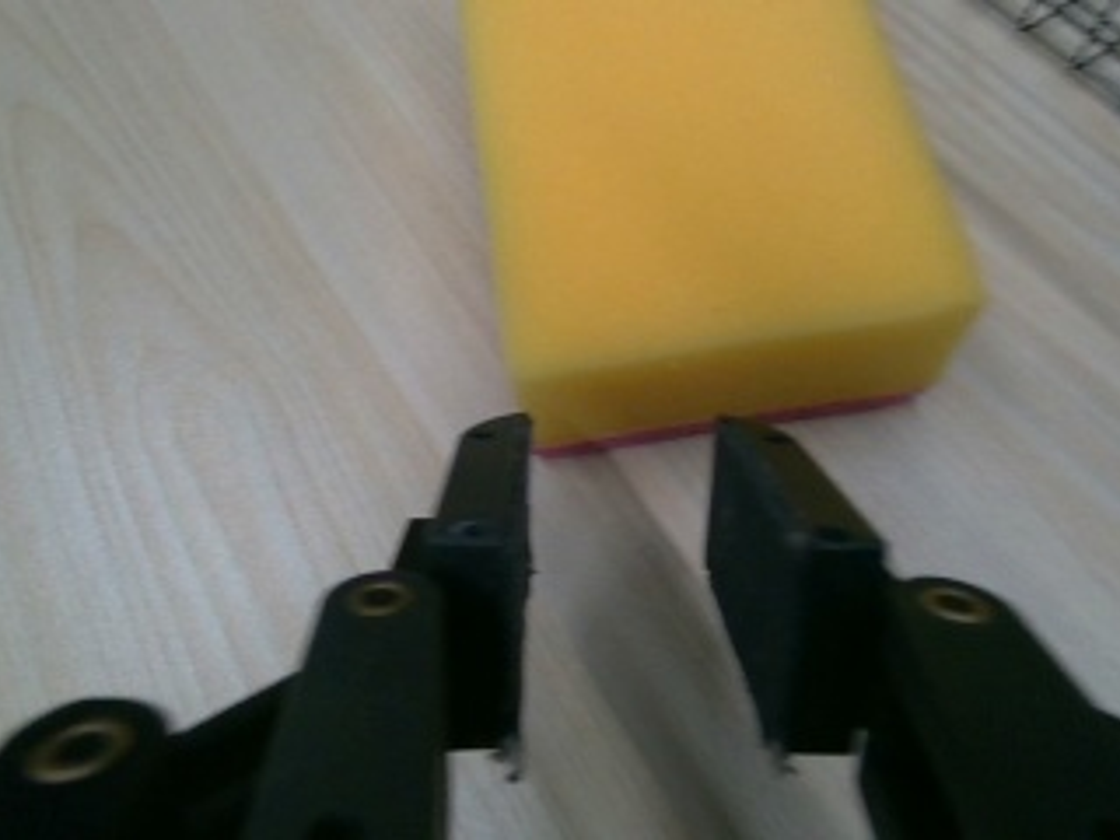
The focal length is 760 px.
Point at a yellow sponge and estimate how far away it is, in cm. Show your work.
Pixel: (733, 271)
Edge pixels: (493, 227), (933, 169)
Span in the image = √((933 − 493)² + (227 − 169)²) = 444 px
Physical span ≈ 6.8 cm
Distance from the camera = focal length × physical span / span in the image = 760 × 6.8 / 444 = 11.6 cm
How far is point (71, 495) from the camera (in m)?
0.141
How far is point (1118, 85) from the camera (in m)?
0.150
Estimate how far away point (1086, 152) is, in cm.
14.6
